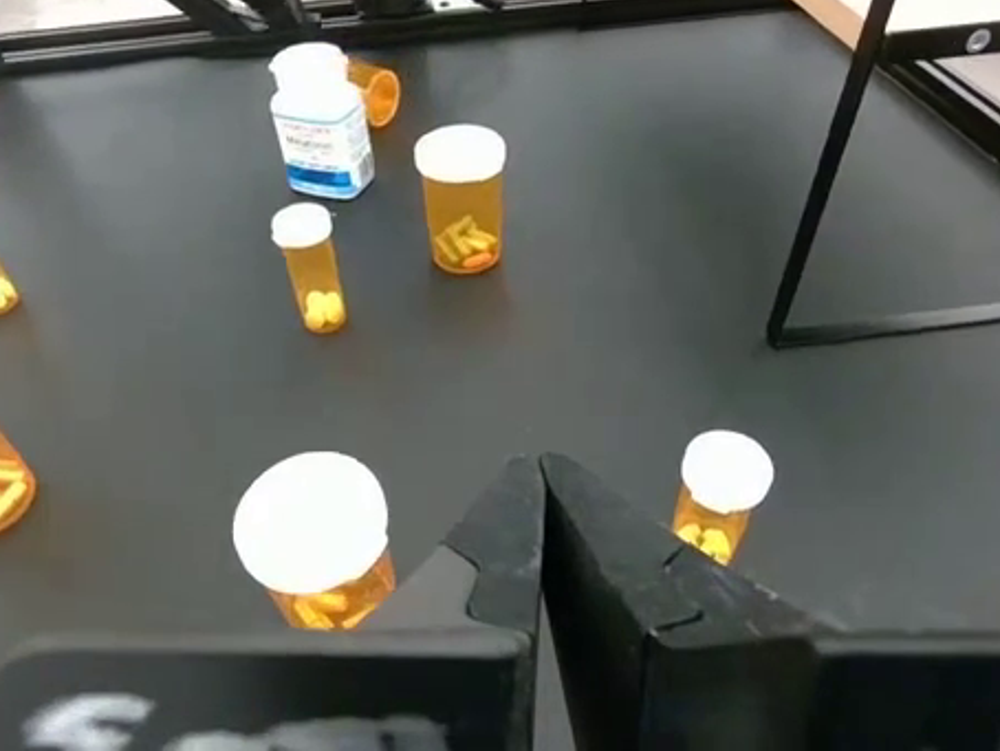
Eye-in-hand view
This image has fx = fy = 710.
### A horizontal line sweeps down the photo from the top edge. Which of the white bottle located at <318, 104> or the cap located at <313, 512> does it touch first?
the white bottle

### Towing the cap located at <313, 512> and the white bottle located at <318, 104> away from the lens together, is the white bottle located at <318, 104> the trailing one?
no

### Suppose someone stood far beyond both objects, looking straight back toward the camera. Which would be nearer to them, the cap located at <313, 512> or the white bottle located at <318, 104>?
the white bottle

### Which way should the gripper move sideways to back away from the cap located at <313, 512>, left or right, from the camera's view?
right

